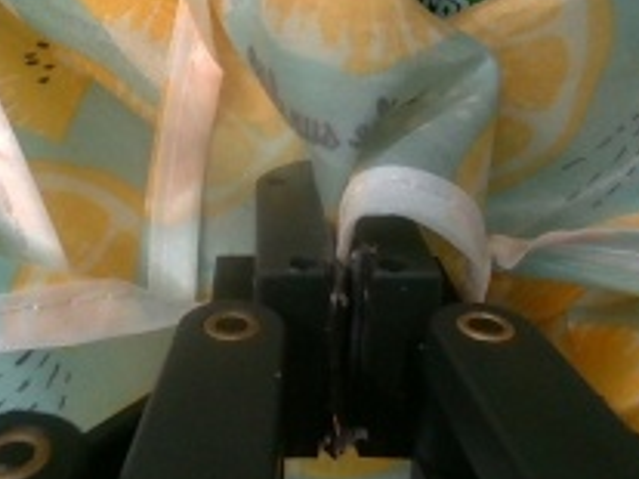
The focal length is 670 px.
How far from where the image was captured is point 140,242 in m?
0.128

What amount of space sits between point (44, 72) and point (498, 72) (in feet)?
0.288

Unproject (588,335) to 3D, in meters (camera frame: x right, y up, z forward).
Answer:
(0.041, -0.015, 0.110)

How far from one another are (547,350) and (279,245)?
3.3 centimetres

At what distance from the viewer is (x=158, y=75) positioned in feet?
0.418

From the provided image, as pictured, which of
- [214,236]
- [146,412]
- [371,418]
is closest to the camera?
[146,412]

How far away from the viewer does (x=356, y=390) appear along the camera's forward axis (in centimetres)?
8.3

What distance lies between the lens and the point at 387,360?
0.263 ft

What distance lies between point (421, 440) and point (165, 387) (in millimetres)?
32

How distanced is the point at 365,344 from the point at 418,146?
0.029m

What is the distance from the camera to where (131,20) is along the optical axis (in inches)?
4.98

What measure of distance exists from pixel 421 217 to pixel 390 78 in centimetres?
2.9

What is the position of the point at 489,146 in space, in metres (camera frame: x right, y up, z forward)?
(0.024, 0.013, 0.096)

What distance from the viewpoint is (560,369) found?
0.068 meters

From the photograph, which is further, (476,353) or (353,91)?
(353,91)

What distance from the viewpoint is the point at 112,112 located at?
136 millimetres

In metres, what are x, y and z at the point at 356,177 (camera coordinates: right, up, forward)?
(0.005, 0.009, 0.096)

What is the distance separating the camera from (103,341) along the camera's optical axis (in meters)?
0.104

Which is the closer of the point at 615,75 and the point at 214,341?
the point at 214,341

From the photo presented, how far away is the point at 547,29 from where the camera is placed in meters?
0.112

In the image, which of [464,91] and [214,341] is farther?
[464,91]

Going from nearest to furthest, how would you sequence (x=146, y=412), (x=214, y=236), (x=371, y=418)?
(x=146, y=412) → (x=371, y=418) → (x=214, y=236)
